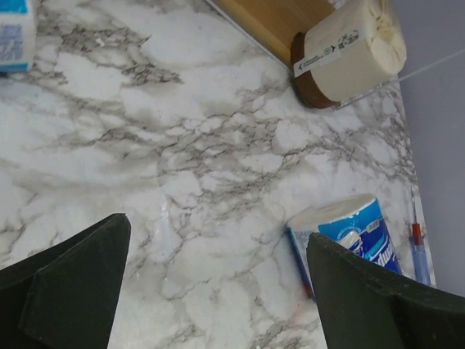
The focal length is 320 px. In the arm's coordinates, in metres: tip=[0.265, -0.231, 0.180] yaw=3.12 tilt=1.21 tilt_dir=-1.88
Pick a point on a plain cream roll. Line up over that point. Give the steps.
Plain cream roll: pixel (366, 63)
Where the gripper would land: (107, 259)
Error right in the picture: about 0.247 m
Error up in the picture: about 0.233 m
Picture right, in the arm's axes = (cos(yaw), sin(yaw)) = (cos(3.12), sin(3.12)) = (-1.000, 0.022)
Picture up, in the arm's axes = (-sin(yaw), cos(yaw)) = (-0.022, -1.000)
Move = error right * picture right + error up * picture up = 0.247 * (-1.000, 0.022) + 0.233 * (-0.022, -1.000) = (-0.252, -0.228) m
Goal = tip + move = (0.265, -0.231) + (-0.252, -0.228) = (0.013, -0.459) m
Length of the move = sqrt((-0.252)^2 + (-0.228)^2) = 0.340 m
Lined up already (within 0.02 m)? 0.340 >= 0.02, so no
